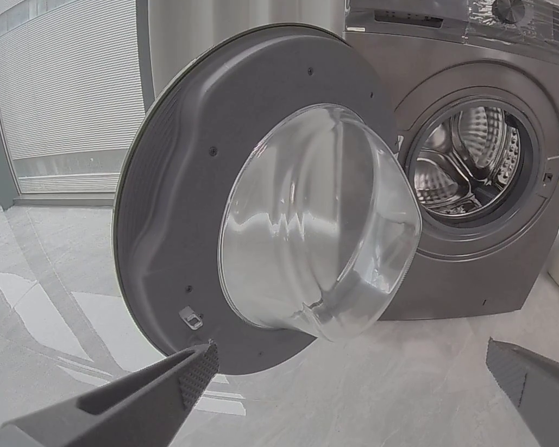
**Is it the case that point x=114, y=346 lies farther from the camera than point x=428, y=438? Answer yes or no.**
yes

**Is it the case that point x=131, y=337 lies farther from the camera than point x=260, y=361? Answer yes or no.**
yes

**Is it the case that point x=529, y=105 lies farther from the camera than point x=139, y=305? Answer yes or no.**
yes

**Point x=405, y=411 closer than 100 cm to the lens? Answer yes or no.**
yes

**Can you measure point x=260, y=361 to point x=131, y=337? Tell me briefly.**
Approximately 62.5 cm.

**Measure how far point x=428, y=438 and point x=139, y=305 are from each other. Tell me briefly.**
approx 62.2 cm

